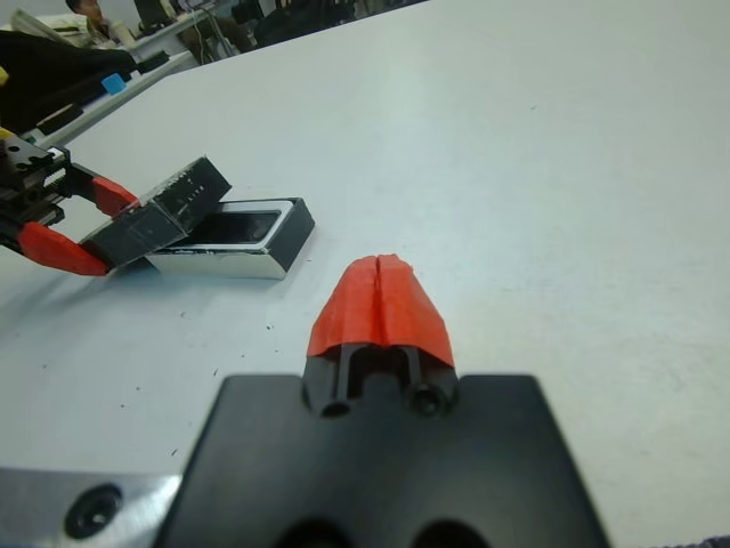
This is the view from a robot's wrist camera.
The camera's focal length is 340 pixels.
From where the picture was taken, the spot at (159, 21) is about 180.9 cm away.
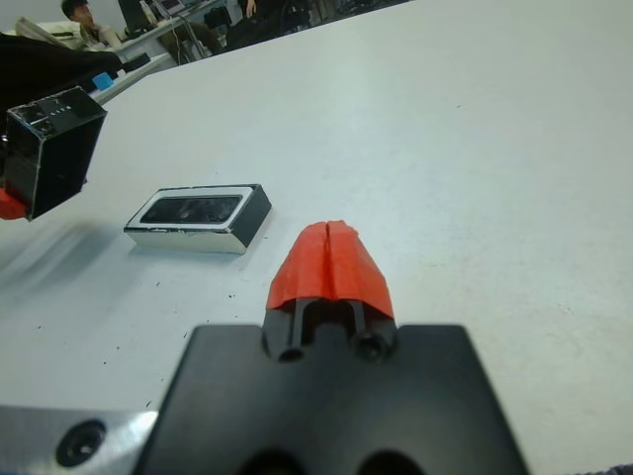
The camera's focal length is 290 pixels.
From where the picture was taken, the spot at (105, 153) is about 43.0 cm away.
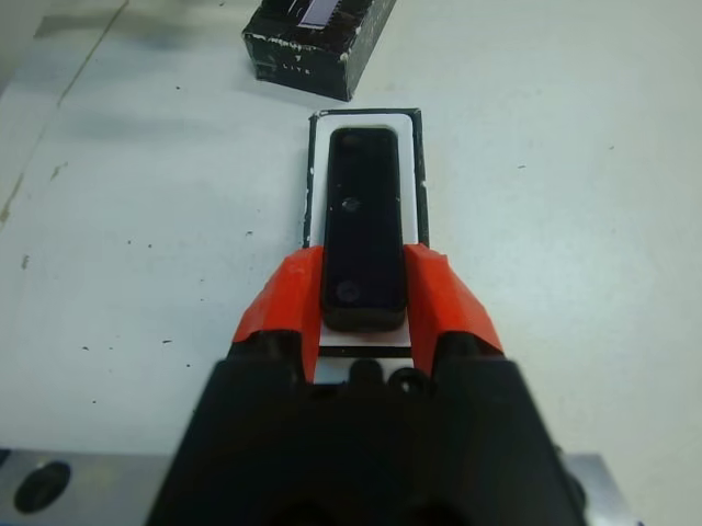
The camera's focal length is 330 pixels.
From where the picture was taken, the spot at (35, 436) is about 13.0 cm away.
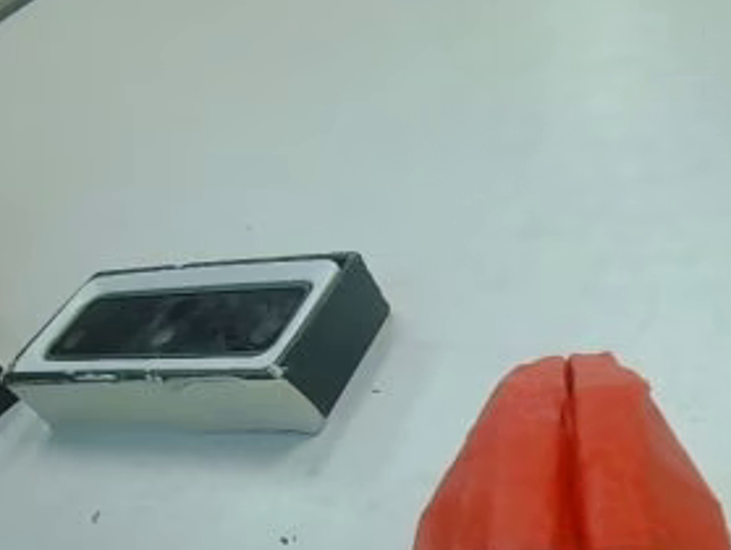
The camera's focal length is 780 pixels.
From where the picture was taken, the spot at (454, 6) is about 43.1 cm away.
